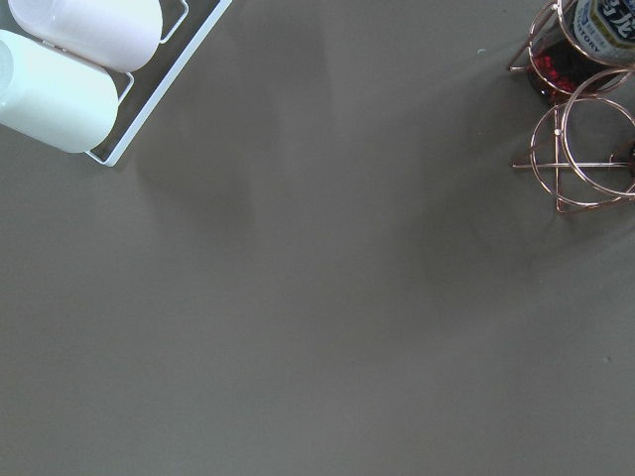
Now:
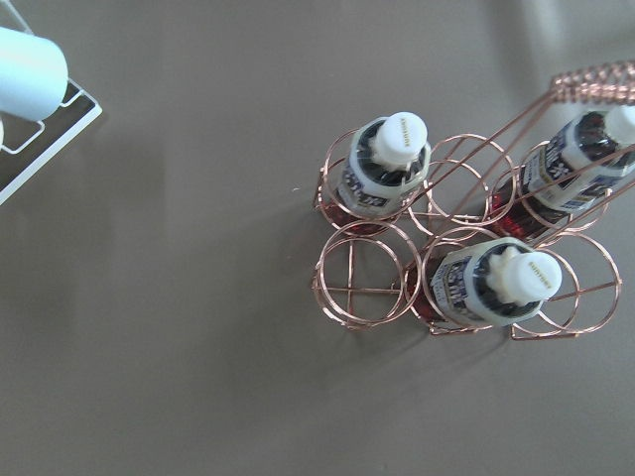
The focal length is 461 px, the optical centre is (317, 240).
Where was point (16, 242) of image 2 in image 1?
[180, 143]
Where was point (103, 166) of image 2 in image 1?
[255, 48]
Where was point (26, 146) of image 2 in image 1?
[172, 33]
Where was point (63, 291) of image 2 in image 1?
[235, 191]
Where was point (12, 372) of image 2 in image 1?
[199, 275]
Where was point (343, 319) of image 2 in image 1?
[551, 201]
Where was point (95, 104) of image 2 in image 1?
out of view
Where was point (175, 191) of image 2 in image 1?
[338, 69]
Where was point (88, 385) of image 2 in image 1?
[275, 285]
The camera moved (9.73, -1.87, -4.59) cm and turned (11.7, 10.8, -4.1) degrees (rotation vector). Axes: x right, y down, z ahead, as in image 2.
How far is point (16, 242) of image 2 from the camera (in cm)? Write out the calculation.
In image 1: (180, 143)
Lens distortion: small
Corrected for the turn = (180, 143) rotated by (-11.7, -10.8, 4.1) degrees = (88, 222)
Disparity in x = 88 - 16 = 72 px
Pixels from centre = 88 - 317 = -229 px
Depth = (focal length · move right - pixels from centre · move ahead) / disparity = (461 · 9.73 - (-229) · (-4.59)) / 72 = (4485.53 - 1051.11) / 72 = 3434.42 / 72 = 47.7 cm
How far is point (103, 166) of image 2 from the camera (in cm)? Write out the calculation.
In image 1: (255, 48)
Lens distortion: small
Corrected for the turn = (255, 48) rotated by (-11.7, -10.8, 4.1) degrees = (180, 139)
Disparity in x = 180 - 103 = 77 px
Pixels from centre = 180 - 317 = -137 px
Depth = (focal length · move right - pixels from centre · move ahead) / disparity = (461 · 9.73 - (-137) · (-4.59)) / 77 = (4485.53 - 628.83) / 77 = 3856.7 / 77 = 50.1 cm
